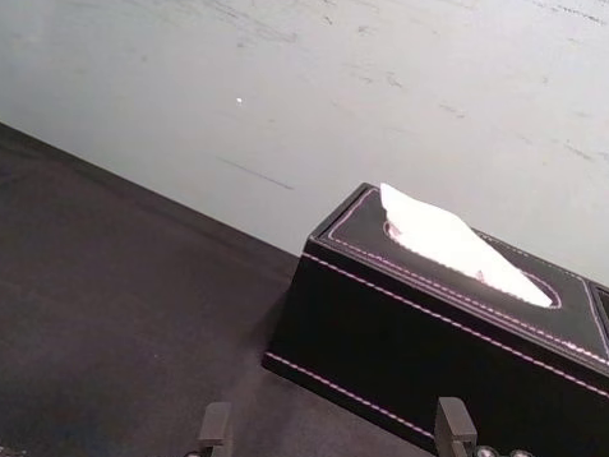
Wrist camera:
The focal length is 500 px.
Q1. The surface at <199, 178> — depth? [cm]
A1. 75.4 centimetres.

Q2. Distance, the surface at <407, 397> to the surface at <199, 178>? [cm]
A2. 54.8 centimetres.

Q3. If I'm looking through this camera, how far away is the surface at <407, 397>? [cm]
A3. 28.0 centimetres.

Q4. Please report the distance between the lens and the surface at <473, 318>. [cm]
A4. 25.2 centimetres.

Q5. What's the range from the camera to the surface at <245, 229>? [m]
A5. 0.756 metres.

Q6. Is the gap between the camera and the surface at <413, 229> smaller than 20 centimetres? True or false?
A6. False.

